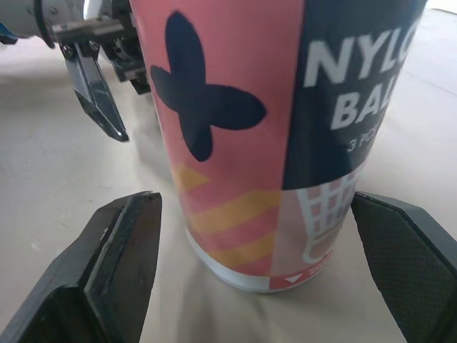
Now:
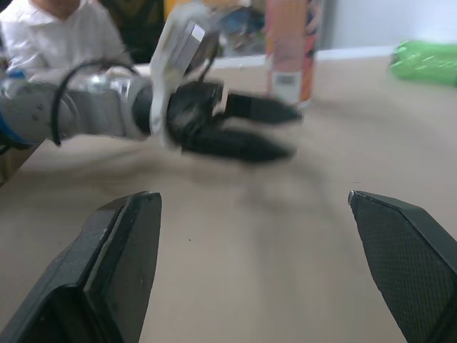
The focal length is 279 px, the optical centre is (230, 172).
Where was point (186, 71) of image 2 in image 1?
out of view
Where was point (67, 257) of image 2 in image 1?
on the gripper
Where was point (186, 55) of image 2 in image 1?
out of view
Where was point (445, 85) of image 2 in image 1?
out of view
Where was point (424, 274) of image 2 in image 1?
on the gripper
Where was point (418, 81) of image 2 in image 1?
out of view
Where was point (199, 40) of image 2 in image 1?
out of view
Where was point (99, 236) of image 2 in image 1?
on the gripper
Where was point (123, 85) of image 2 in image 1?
out of view
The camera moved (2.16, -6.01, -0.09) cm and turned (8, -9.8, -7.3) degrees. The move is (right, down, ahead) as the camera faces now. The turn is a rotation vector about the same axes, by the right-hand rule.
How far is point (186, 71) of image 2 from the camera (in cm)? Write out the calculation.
Match in image 1: out of view, so can't triangulate
Depth ≈ 21.7 cm
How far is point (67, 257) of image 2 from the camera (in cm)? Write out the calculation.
Match in image 1: it moves with the camera, so can't triangulate
Depth ≈ 5.9 cm
